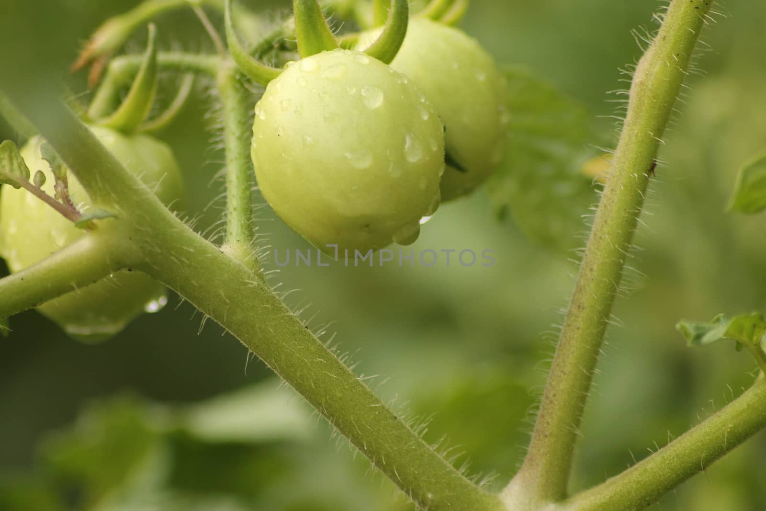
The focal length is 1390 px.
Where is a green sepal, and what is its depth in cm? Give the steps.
Position in the image: (138, 93)
Edges: (122, 131), (156, 30)
Size in the image = √((156 - 122)² + (131 - 30)²) = 107 px
Real size ≈ 1.5 cm
Depth = focal length × real size / size in the image = 1390 × 1.5 / 107 = 19.5 cm
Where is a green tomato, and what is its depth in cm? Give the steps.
Position in the image: (348, 153)
Edges: (289, 65), (411, 241)
Size in the image = √((411 - 289)² + (241 - 65)²) = 214 px
Real size ≈ 2.5 cm
Depth = focal length × real size / size in the image = 1390 × 2.5 / 214 = 16.2 cm
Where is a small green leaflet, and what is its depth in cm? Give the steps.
Position in the image: (546, 164)
Edges: (538, 78), (553, 248)
Size in the image = √((553 - 538)² + (248 - 78)²) = 171 px
Real size ≈ 2.9 cm
Depth = focal length × real size / size in the image = 1390 × 2.9 / 171 = 23.6 cm
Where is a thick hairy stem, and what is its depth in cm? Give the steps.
Position in the image: (238, 167)
Edges: (232, 66), (244, 264)
Size in the image = √((244 - 232)² + (264 - 66)²) = 198 px
Real size ≈ 2.5 cm
Depth = focal length × real size / size in the image = 1390 × 2.5 / 198 = 17.6 cm
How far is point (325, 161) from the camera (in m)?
0.163
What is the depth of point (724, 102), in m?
0.289
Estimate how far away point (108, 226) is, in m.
0.159
